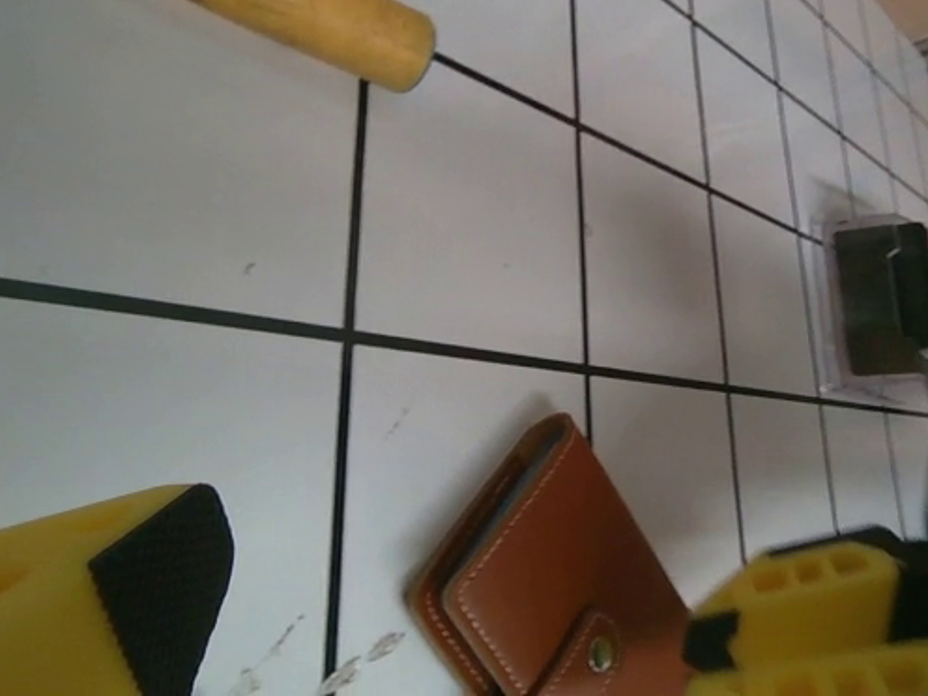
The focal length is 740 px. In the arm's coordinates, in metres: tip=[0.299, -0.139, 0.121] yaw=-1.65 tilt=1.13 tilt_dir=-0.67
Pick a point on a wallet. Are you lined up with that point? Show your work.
Wallet: at (543, 597)
Going straight down, the gripper lands at: (195, 533)
Offset right in the image ≈ 0.095 m
Offset up in the image ≈ -0.016 m
Image right, in the arm's axes = (cos(yaw), sin(yaw)) = (cos(-1.65), sin(-1.65)) = (-0.079, -0.997)
Image up, in the arm's axes = (-sin(yaw), cos(yaw)) = (0.997, -0.079)
Move = offset right × image right + offset up × image up = 0.095 × (-0.079, -0.997) + (-0.016) × (0.997, -0.079) = (-0.023, -0.093) m
Goal = tip + move = (0.299, -0.139) + (-0.023, -0.093) = (0.276, -0.232) m
Length of the move = √((-0.023)² + (-0.093)²) = 0.096 m
Lined up (within 0.02 m)? 0.096 ≥ 0.02, so no
